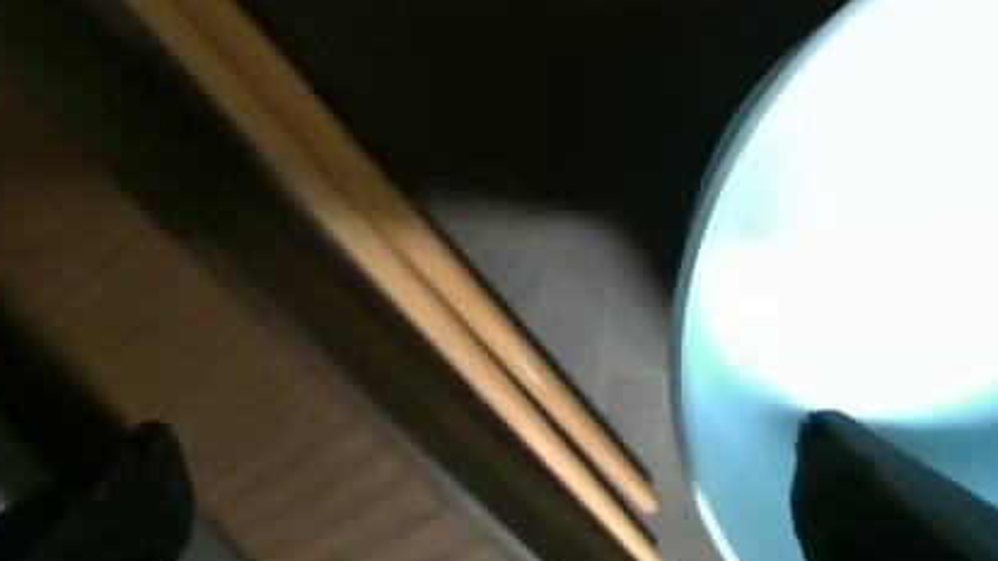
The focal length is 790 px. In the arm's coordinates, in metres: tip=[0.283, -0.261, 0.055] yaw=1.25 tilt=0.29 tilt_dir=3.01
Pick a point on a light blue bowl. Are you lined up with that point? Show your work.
Light blue bowl: pixel (965, 257)
Going straight down, the gripper lands at: (485, 305)
Error right in the image ≈ 0.090 m
Error up in the image ≈ 0.013 m
Image right, in the arm's axes = (cos(yaw), sin(yaw)) = (cos(1.25), sin(1.25)) = (0.315, 0.949)
Image up, in the arm's axes = (-sin(yaw), cos(yaw)) = (-0.949, 0.315)
Move = error right · image right + error up · image up = 0.090 · (0.315, 0.949) + 0.013 · (-0.949, 0.315) = (0.016, 0.090) m
Goal = tip + move = (0.283, -0.261) + (0.016, 0.090) = (0.299, -0.171) m
Distance to move = √(0.016² + 0.090²) = 0.091 m
Lined up (within 0.02 m)? 0.091 ≥ 0.02, so no
